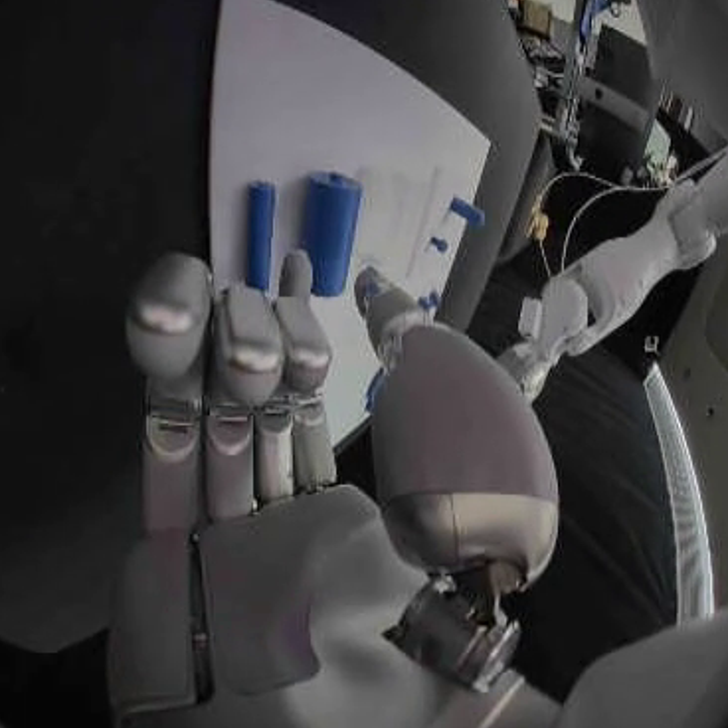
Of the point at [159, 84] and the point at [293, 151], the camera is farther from the point at [293, 151].
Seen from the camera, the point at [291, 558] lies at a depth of 6.6 centimeters.
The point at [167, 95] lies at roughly 6.8 centimeters from the camera.
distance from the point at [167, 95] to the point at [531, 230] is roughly 228.7 centimeters
